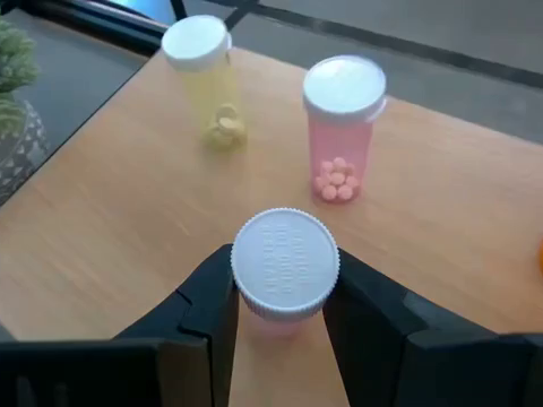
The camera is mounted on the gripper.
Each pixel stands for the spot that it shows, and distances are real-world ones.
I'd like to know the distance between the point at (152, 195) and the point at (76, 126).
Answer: 13.8 centimeters
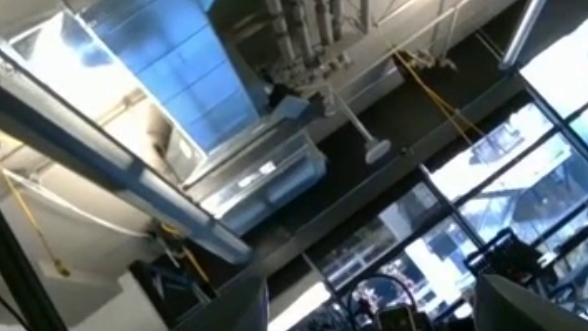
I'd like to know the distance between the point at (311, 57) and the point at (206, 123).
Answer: 88.2 centimeters
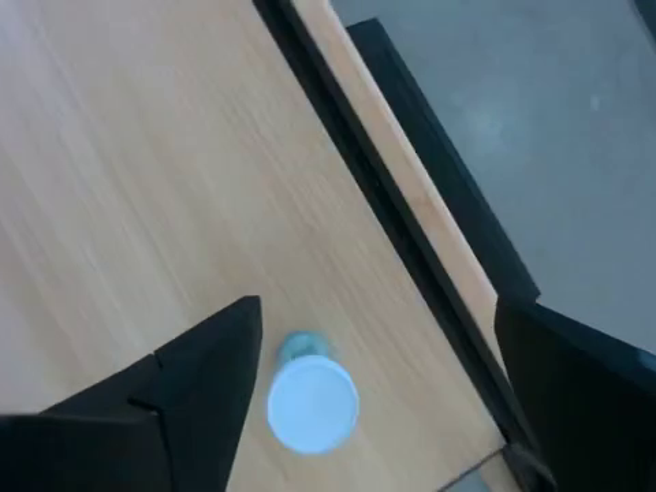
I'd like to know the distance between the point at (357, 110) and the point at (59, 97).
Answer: 13.0 centimeters
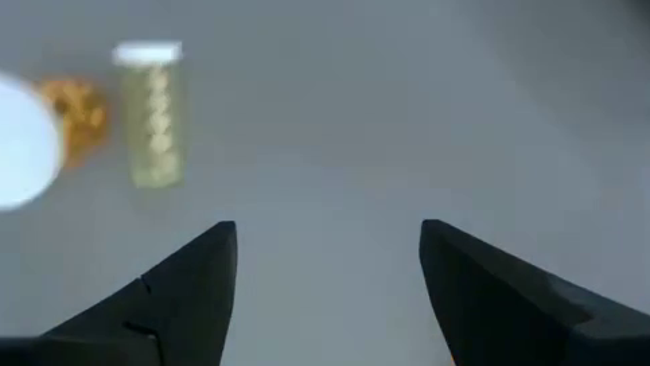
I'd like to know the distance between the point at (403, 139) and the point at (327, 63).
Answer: 5.4 centimeters
